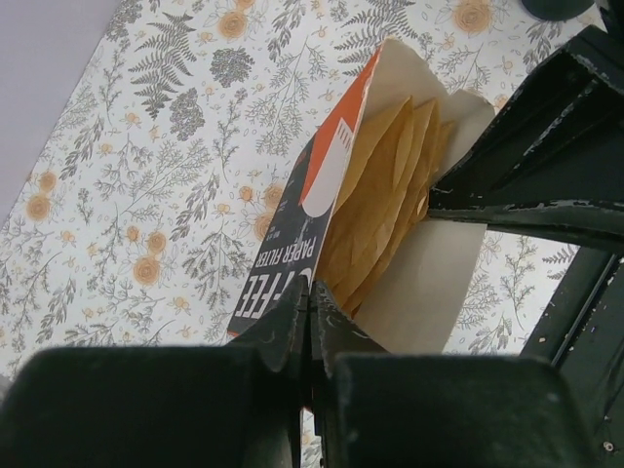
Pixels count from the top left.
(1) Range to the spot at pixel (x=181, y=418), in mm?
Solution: It's about 38 millimetres away.
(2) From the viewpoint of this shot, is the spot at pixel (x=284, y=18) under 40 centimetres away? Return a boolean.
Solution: False
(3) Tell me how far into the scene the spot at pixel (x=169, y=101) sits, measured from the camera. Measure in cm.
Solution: 53.1 centimetres.
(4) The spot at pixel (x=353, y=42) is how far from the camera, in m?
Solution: 0.491 metres.
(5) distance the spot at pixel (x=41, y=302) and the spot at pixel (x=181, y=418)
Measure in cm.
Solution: 63.9 centimetres or so.
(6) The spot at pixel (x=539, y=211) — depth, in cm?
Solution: About 12.6 centimetres.
